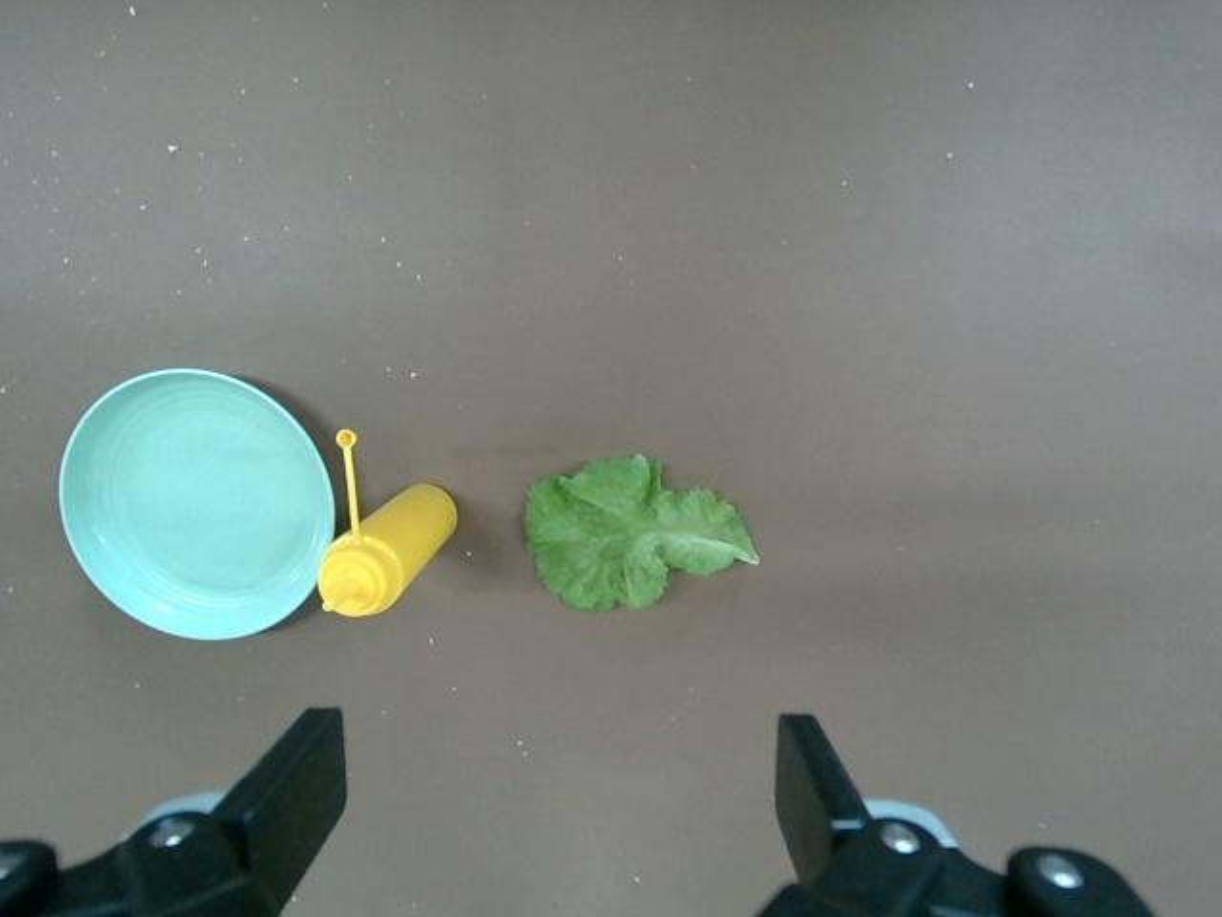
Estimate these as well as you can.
<question>Which way in the image would the yellow squeeze bottle at pixel (x=371, y=562) need to slide to cover the leaf, right or left?</question>
<answer>right</answer>
<question>If the photo is rotated 180 degrees, on which side of the leaf does the yellow squeeze bottle at pixel (x=371, y=562) appear, right or left?</question>
<answer>right</answer>
